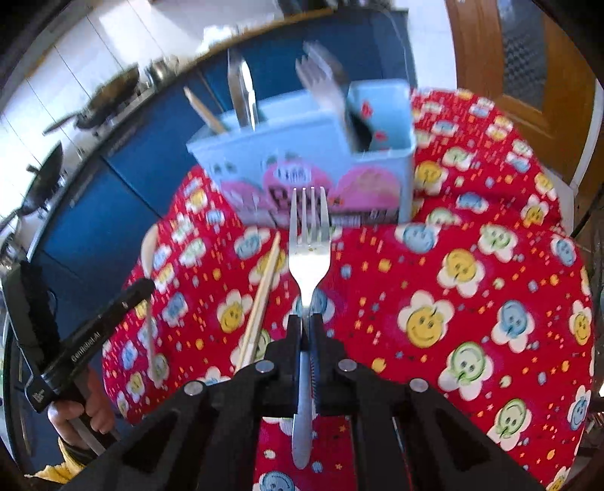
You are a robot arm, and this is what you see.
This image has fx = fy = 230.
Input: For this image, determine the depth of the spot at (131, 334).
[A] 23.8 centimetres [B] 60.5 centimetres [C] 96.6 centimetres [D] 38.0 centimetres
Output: A
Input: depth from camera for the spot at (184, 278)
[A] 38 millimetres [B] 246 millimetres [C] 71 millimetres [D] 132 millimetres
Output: B
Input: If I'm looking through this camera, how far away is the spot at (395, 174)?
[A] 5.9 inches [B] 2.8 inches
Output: A
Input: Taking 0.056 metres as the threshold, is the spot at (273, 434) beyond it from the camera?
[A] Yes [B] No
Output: A
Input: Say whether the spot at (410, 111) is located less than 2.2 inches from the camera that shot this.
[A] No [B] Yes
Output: A
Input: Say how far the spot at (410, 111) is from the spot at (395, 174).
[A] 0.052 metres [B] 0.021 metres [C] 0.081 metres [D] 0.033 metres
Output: A
